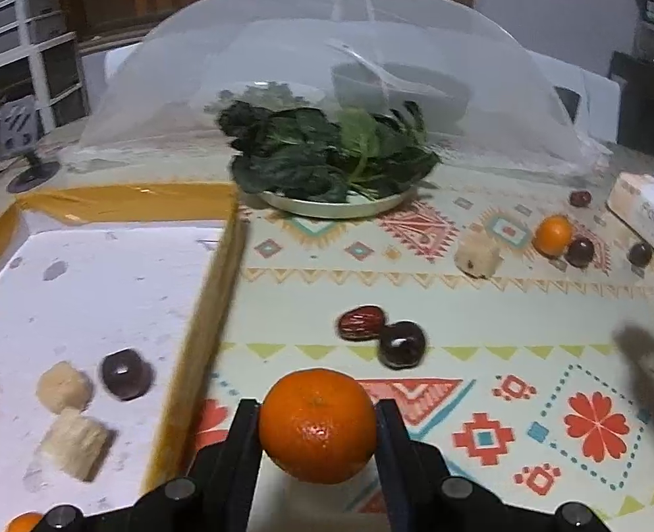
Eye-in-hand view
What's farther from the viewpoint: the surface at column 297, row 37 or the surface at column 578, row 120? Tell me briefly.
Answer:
Farther: the surface at column 578, row 120
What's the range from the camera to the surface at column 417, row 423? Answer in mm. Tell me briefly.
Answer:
Close to 202 mm.
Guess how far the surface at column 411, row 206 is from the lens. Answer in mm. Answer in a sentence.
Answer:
It's roughly 378 mm from the lens.
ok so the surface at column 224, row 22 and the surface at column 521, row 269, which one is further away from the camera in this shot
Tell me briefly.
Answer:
The surface at column 224, row 22.
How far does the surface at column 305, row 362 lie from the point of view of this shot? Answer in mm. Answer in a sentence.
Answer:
It's about 231 mm away.
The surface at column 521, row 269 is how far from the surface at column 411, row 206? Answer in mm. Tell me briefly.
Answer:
120 mm
